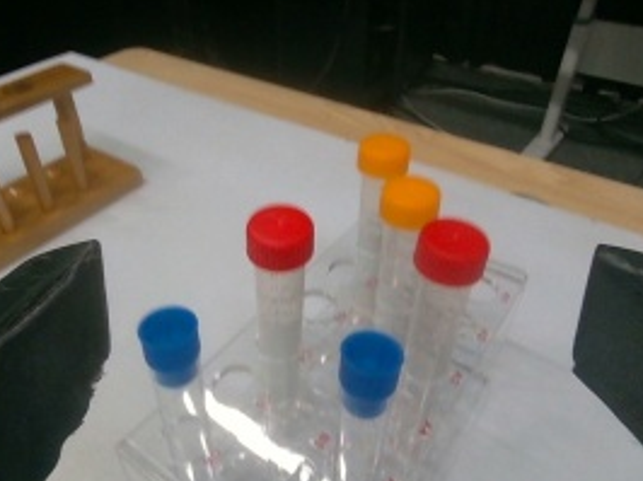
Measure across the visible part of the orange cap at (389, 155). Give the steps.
Actual size ≈ 2.0 cm
Endpoints: (358, 155), (409, 155)
Size in pixels = 409 - 358 = 51 px
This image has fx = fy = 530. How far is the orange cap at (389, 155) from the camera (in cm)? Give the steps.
Depth = focal length * actual size / size in pixels = 530 * 2.0 / 51 = 20.8 cm
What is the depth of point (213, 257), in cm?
34.3
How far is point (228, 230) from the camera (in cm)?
36.5
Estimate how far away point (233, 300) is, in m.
0.311
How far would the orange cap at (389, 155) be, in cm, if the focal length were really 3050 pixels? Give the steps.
Depth = focal length * actual size / size in pixels = 3050 * 2.0 / 51 = 119.6 cm
